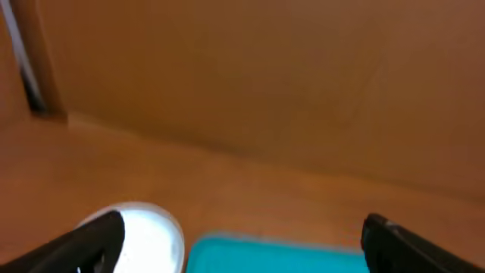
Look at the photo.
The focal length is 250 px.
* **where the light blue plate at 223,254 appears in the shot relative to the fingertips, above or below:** Below
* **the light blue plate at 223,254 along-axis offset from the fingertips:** 253 mm
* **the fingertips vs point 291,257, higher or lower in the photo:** Higher
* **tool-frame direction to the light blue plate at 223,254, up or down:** Down
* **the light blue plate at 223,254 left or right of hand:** Left
